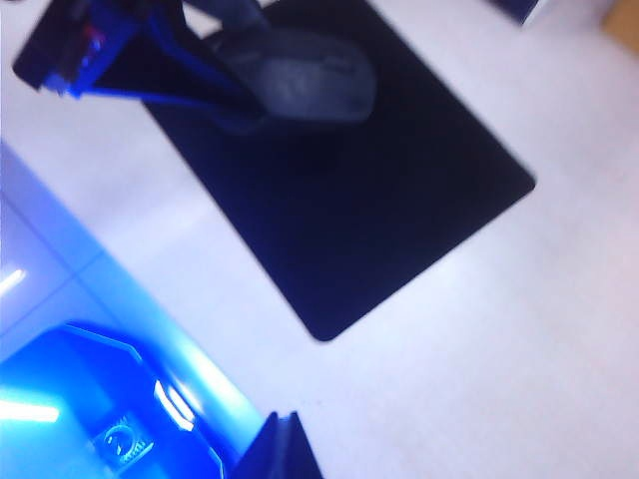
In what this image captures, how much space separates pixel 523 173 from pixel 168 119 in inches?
9.29

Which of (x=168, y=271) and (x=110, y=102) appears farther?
(x=110, y=102)

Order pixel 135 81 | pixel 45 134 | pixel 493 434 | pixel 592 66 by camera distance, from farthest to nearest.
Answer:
1. pixel 592 66
2. pixel 45 134
3. pixel 493 434
4. pixel 135 81

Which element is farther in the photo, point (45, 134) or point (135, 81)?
point (45, 134)

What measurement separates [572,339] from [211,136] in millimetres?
256

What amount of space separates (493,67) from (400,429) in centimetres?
25.3

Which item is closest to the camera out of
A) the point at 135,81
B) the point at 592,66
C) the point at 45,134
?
the point at 135,81

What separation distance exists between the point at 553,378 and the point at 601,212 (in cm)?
11.5

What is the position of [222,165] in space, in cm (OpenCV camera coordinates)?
(-6.6, -4.7, 29.0)

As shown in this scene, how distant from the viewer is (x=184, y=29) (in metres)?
0.181

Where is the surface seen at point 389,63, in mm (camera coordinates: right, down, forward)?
(46, -123, 321)

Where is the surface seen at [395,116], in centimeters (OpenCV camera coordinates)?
(4.8, -8.3, 30.8)

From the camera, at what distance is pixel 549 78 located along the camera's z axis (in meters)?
0.327

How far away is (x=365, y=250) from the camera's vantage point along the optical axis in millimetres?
278

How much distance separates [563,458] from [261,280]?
0.196 meters

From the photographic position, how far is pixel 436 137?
30.6 centimetres

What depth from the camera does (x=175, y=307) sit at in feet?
0.860

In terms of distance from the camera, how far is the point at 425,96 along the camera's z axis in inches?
12.39

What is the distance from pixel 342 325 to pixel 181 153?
149 mm

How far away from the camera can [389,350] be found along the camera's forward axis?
0.861 feet

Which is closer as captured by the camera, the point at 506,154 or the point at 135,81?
the point at 135,81

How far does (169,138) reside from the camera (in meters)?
0.294

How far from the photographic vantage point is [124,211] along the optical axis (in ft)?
0.911
